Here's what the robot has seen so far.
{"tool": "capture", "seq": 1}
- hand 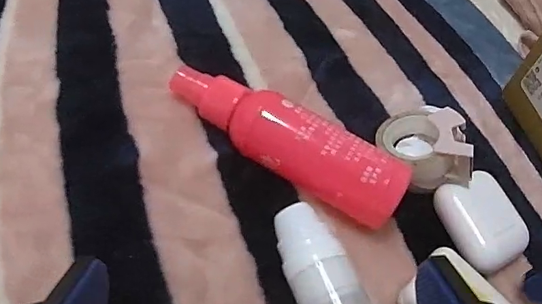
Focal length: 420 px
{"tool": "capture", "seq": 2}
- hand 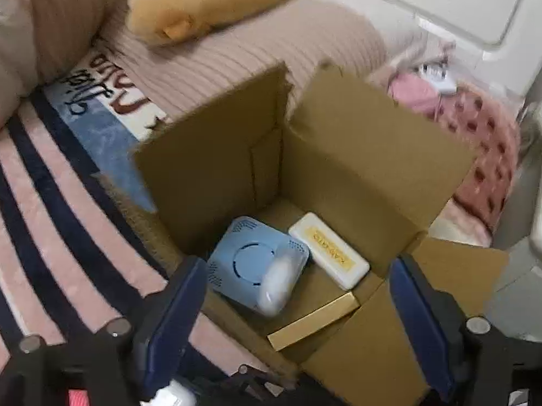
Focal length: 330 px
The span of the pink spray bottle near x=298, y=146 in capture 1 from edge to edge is 3.1 centimetres.
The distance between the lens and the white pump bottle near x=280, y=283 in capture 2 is 28.0 centimetres.
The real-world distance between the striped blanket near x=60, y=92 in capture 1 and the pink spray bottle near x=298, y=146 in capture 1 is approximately 11.9 centimetres.
